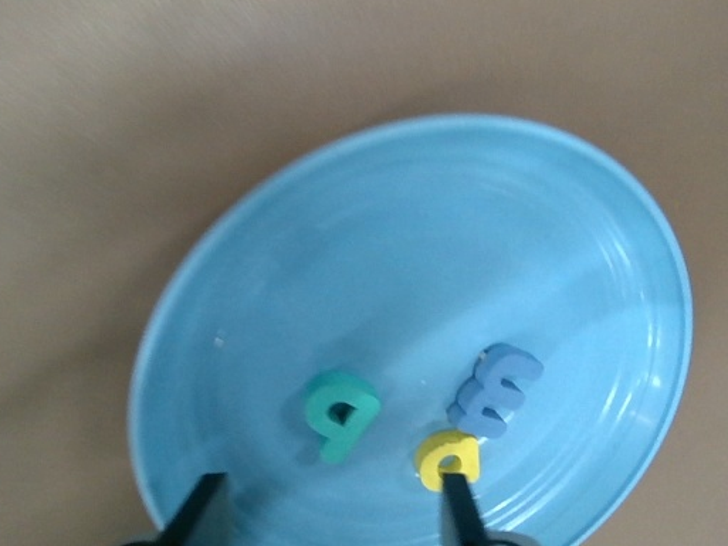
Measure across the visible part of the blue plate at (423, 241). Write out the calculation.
Real span ≈ 19.0 cm
Edges: (140, 488), (678, 247)
Span in the image = √((678 - 140)² + (488 - 247)²) = 590 px
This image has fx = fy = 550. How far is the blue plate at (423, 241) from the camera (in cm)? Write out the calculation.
Depth = focal length · real span / span in the image = 550 · 19.0 / 590 = 17.7 cm
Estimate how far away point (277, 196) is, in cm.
15.3
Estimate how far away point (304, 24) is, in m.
0.160
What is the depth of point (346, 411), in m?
0.200
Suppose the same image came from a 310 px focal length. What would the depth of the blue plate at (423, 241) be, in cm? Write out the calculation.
Depth = focal length · real span / span in the image = 310 · 19.0 / 590 = 10.0 cm
